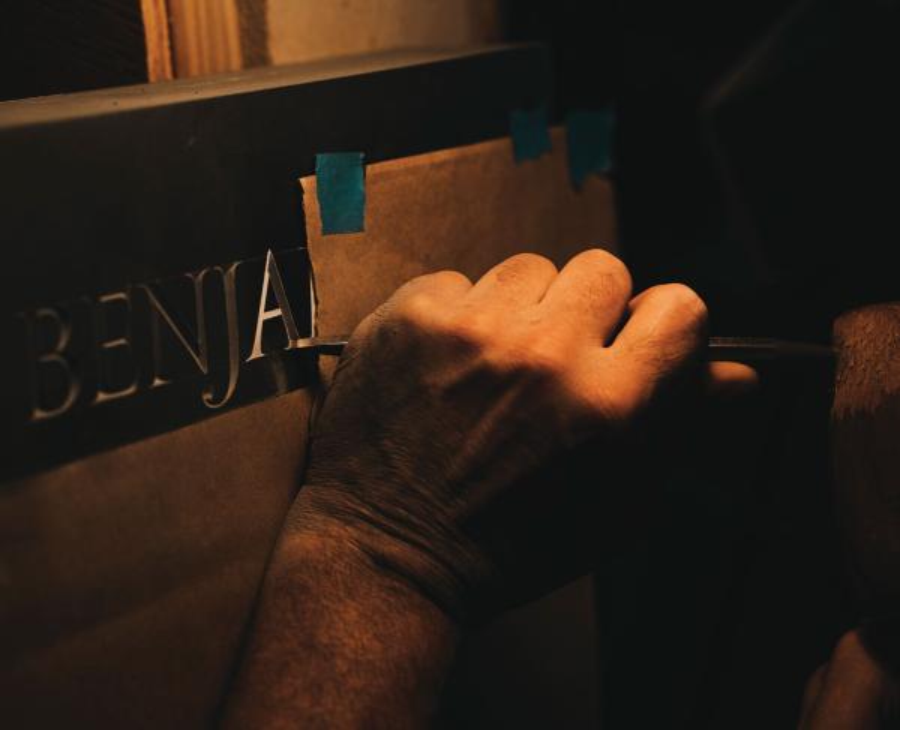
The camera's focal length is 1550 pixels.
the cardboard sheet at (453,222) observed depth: 483 mm.
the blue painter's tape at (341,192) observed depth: 444 mm.
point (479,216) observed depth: 493 mm.
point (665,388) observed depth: 415 mm.
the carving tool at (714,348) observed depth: 432 mm.
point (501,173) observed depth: 501 mm.
